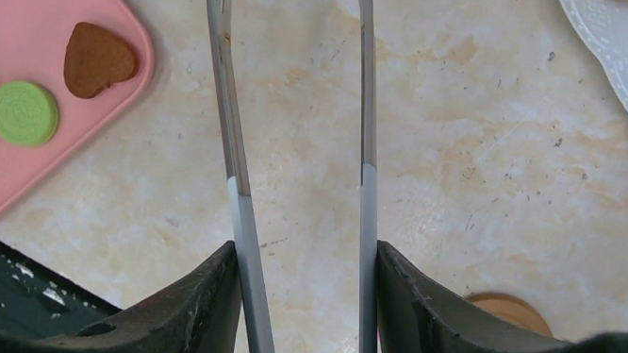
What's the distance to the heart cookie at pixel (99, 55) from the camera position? 10.4 inches.
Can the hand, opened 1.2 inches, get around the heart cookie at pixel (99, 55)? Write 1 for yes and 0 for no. 0
